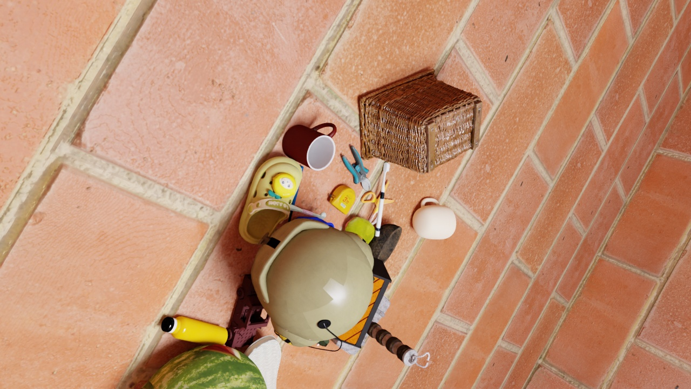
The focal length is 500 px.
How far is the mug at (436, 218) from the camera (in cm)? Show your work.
Edges: (411, 219), (456, 219)
Actual size across the view ≈ 12.6 cm
Apparent size = 456 − 411 = 45 px
Depth = focal length × actual size / apparent size = 500 × 12.6 / 45 = 140.0 cm
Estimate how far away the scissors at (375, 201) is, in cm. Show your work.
Edges: (360, 200), (389, 183)
Actual size across the view ≈ 8.6 cm
Apparent size = √((389 − 360)² + (200 − 183)²) = 34 px
Depth = focal length × actual size / apparent size = 500 × 8.6 / 34 = 126.5 cm
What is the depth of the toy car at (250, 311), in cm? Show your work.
Edges: (249, 274), (231, 347)
Actual size across the view ≈ 16.3 cm
Apparent size = √((249 − 231)² + (347 − 274)²) = 75 px
Depth = focal length × actual size / apparent size = 500 × 16.3 / 75 = 108.7 cm
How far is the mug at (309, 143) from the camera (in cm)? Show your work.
Edges: (281, 146), (335, 146)
Actual size across the view ≈ 10.9 cm
Apparent size = 335 − 281 = 54 px
Depth = focal length × actual size / apparent size = 500 × 10.9 / 54 = 100.9 cm
